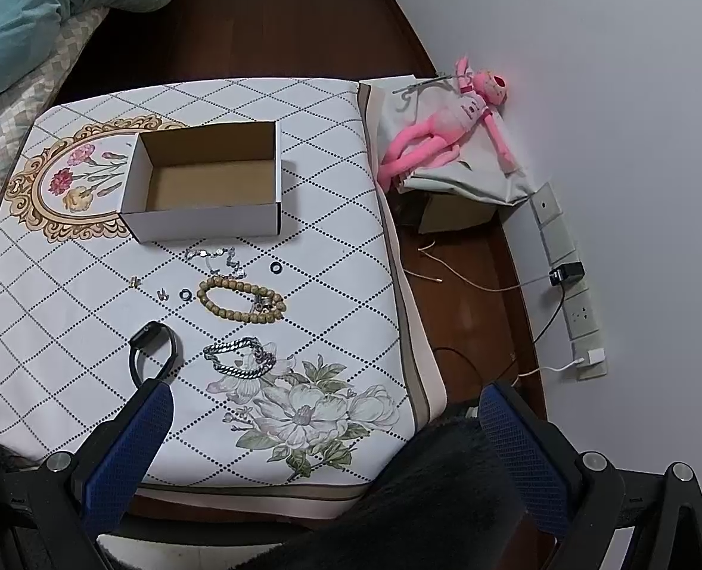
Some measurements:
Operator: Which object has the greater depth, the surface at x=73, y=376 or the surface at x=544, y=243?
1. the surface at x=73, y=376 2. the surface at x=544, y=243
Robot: 2
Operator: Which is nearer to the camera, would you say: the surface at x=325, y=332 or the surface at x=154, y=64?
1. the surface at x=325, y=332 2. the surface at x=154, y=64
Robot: 1
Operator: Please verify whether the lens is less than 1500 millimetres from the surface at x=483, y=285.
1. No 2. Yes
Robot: 2
